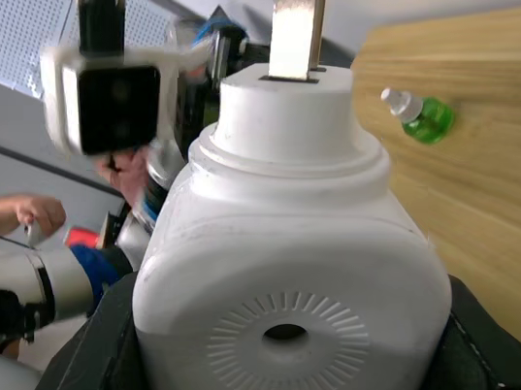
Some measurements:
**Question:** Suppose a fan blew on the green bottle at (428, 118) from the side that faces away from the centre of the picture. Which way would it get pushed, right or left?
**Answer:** left

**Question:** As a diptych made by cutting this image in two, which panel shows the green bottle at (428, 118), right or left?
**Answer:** right

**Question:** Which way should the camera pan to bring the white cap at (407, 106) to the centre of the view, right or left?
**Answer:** right

